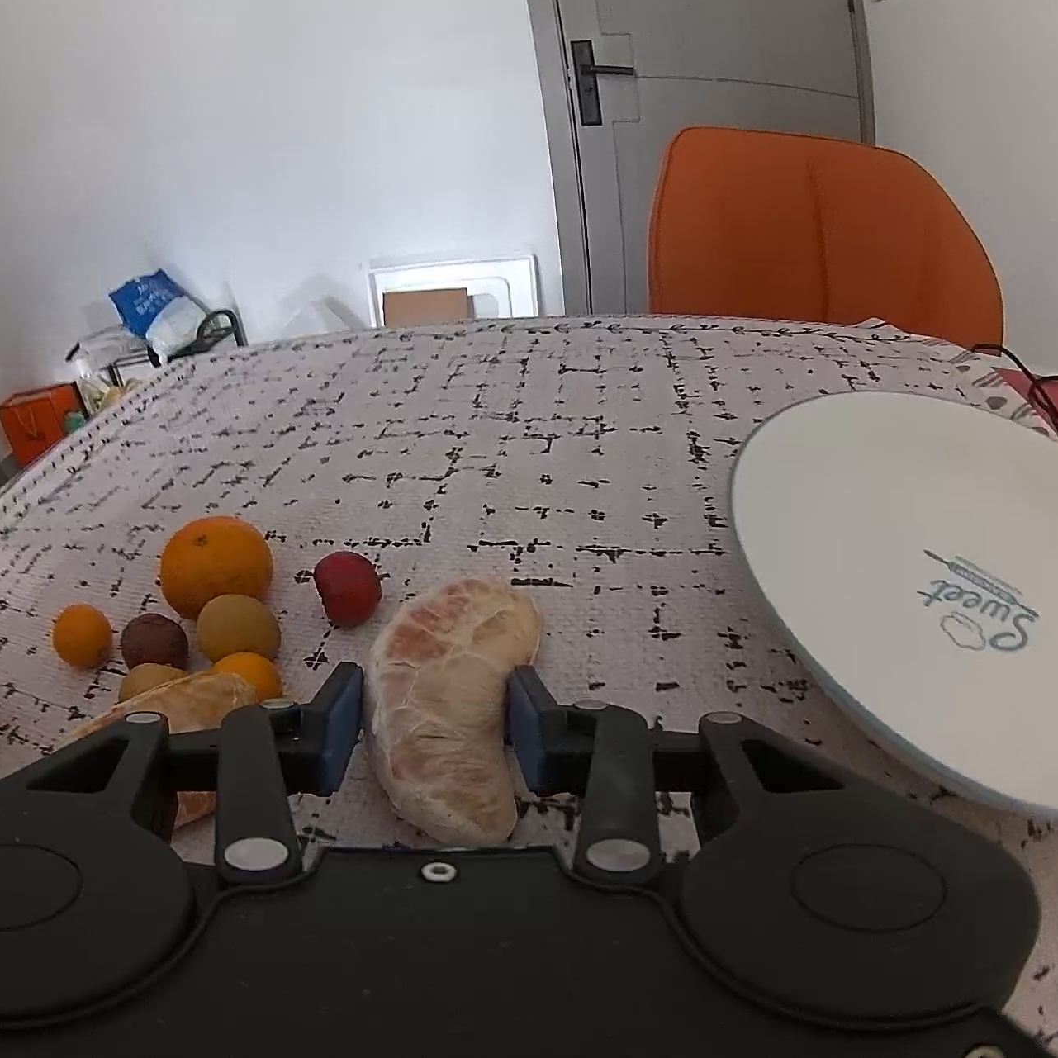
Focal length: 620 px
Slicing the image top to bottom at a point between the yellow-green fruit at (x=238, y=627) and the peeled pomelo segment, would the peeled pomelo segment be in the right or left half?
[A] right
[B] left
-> [A]
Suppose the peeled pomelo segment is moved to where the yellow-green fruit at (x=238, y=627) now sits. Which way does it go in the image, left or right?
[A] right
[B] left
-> [B]
